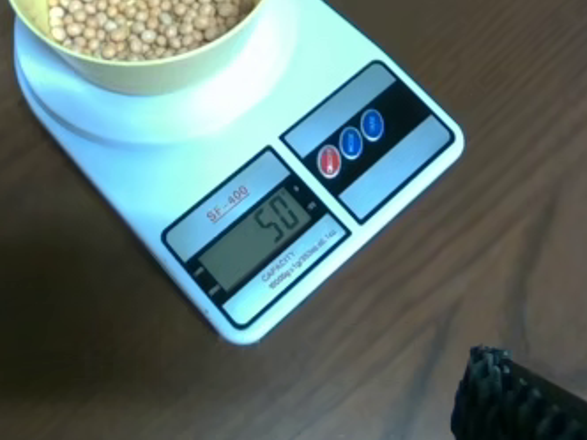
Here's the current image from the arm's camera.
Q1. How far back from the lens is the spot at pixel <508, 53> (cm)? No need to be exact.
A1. It's about 33 cm away.

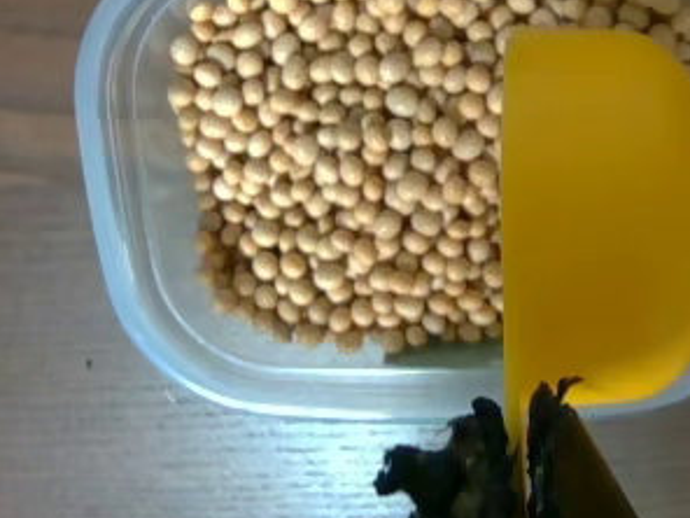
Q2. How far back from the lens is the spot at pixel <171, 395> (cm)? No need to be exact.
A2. It's about 29 cm away.

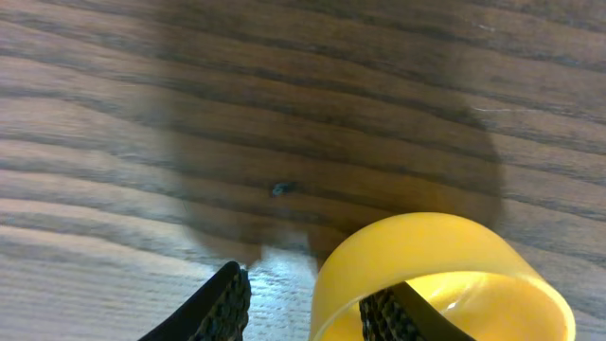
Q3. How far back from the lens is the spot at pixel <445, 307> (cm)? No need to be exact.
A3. It's about 11 cm away.

